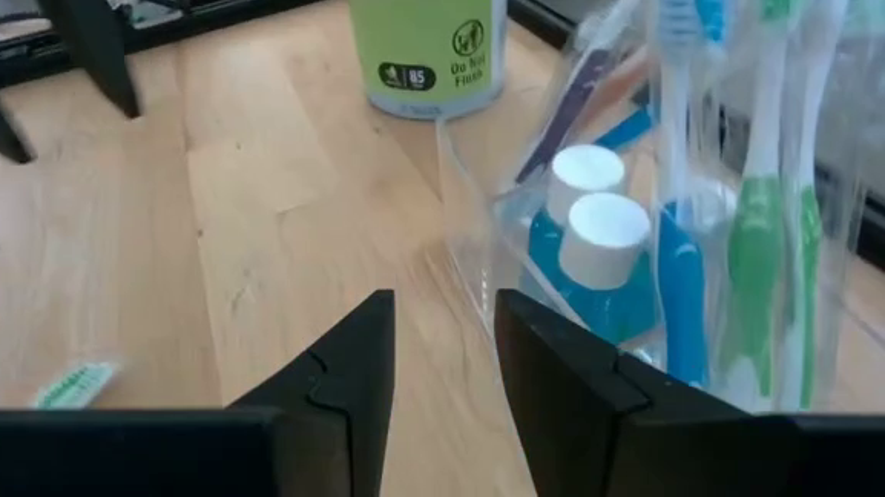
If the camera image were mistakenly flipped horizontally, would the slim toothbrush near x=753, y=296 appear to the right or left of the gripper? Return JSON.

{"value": "left"}

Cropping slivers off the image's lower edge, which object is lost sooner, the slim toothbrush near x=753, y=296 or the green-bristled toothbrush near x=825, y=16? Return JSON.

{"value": "the slim toothbrush"}

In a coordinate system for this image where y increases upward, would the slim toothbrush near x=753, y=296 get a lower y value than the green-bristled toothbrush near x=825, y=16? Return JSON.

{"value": "yes"}

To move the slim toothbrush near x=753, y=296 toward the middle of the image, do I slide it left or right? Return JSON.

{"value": "left"}

